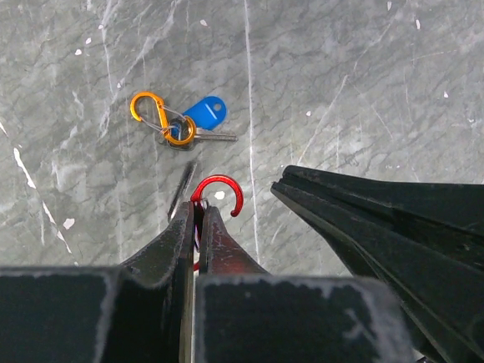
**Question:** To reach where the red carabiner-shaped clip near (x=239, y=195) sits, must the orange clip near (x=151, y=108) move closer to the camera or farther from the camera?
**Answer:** closer

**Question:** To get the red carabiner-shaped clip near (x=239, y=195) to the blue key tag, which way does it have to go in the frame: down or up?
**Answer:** up

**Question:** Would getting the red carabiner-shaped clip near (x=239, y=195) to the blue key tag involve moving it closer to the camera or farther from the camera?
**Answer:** farther

